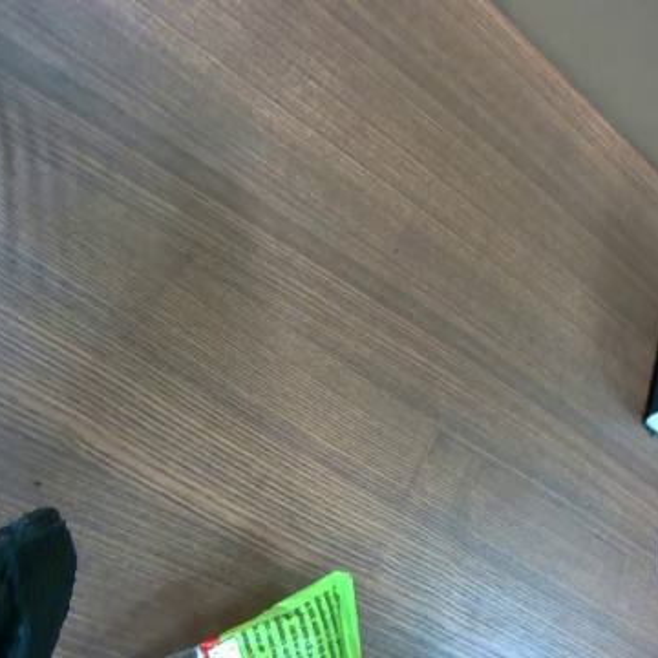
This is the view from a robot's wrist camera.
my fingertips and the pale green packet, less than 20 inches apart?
yes
